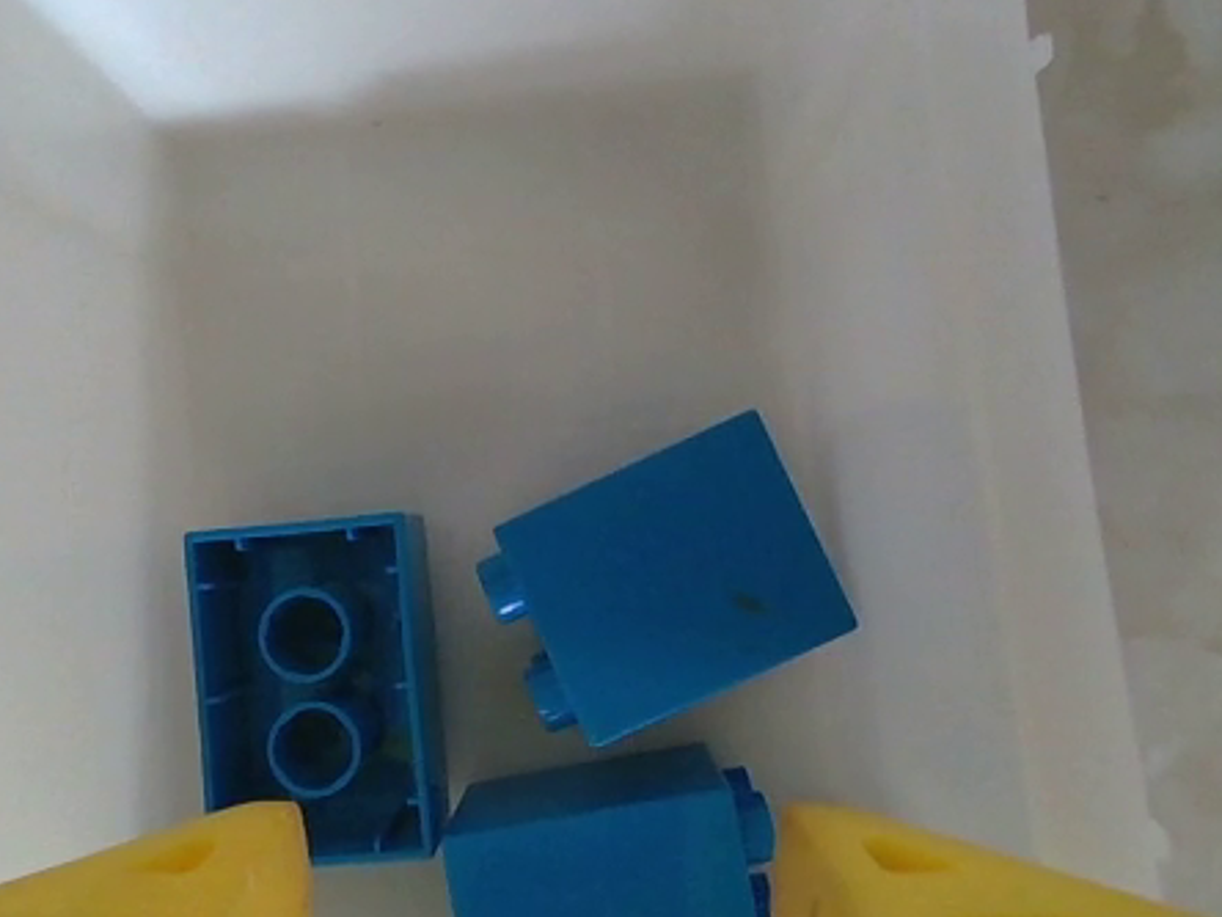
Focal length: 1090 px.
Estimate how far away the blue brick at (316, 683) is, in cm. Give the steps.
True size ≈ 4.7 cm
Endpoints: (304, 523), (331, 860)
Size in the image = √((331 - 304)² + (860 - 523)²) = 338 px
Distance = focal length · true size / size in the image = 1090 · 4.7 / 338 = 15.2 cm
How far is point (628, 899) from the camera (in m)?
0.138
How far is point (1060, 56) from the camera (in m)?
0.179
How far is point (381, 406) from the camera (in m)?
0.177
